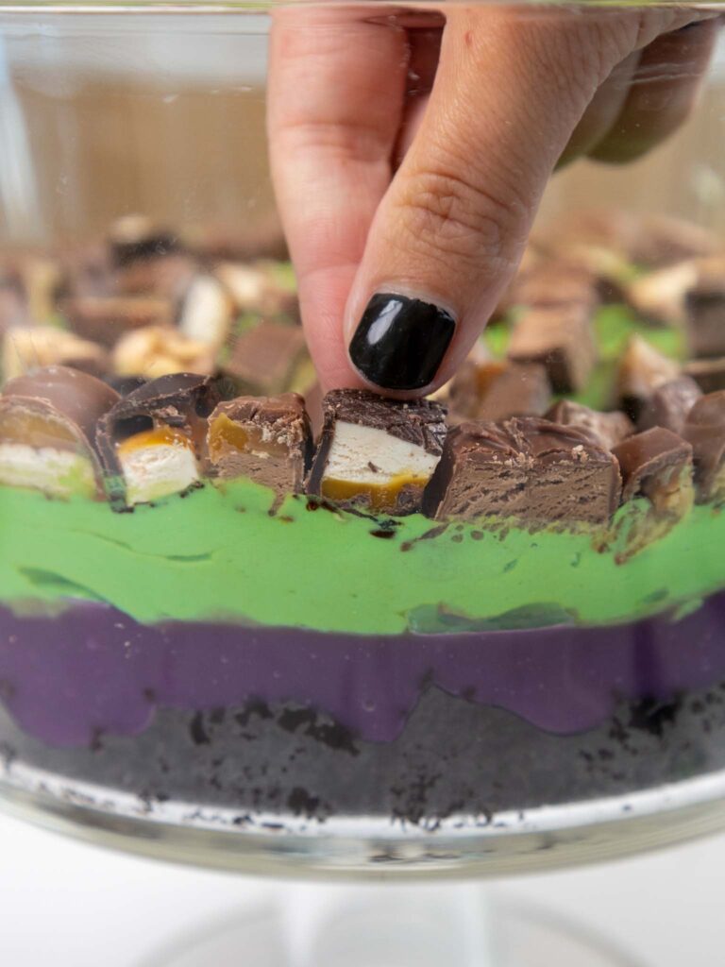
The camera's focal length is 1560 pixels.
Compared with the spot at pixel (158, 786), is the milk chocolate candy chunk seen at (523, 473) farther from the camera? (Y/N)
N
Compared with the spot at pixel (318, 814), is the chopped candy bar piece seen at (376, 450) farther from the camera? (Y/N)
N
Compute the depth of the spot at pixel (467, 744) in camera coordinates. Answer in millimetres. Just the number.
210
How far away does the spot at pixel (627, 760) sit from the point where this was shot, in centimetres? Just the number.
21.6
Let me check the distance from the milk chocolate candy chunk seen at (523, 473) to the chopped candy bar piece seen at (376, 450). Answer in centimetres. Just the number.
1.8
